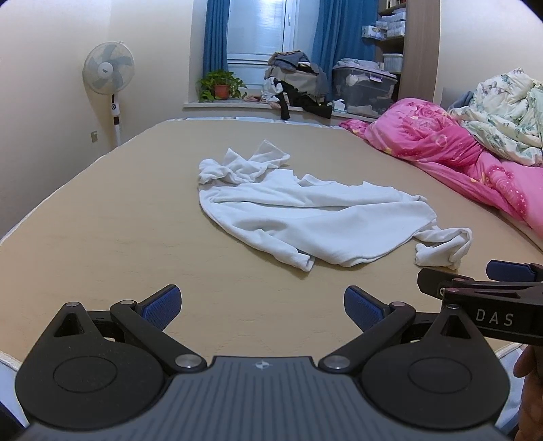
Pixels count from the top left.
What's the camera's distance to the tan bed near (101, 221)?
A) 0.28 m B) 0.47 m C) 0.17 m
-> B) 0.47 m
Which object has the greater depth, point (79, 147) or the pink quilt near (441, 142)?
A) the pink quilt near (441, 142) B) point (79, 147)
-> B) point (79, 147)
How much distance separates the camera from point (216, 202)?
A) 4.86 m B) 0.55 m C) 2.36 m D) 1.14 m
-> B) 0.55 m
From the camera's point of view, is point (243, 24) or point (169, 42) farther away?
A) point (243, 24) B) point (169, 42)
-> A) point (243, 24)
